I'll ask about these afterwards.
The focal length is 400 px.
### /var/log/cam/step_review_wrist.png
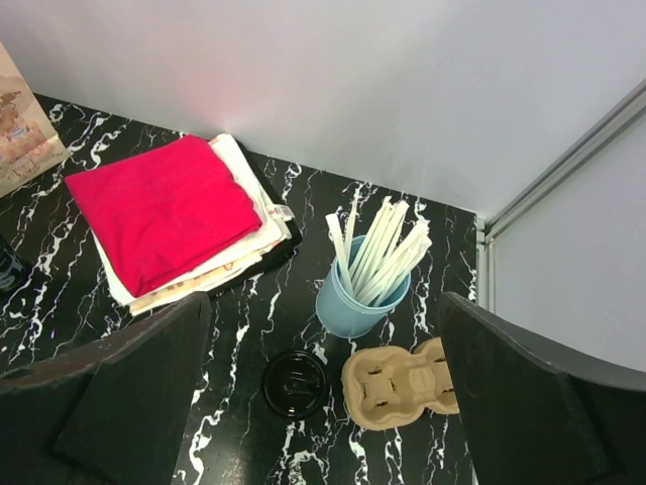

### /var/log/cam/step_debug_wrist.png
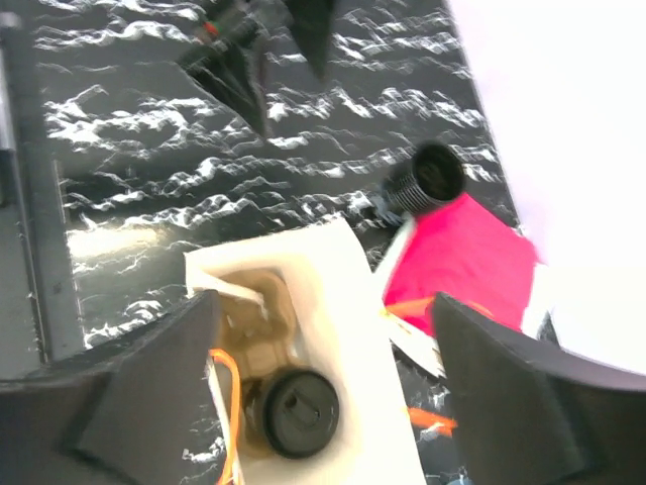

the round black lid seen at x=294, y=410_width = 7.8 cm
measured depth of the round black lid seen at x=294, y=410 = 38.9 cm
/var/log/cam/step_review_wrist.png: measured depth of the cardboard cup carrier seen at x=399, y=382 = 57.1 cm
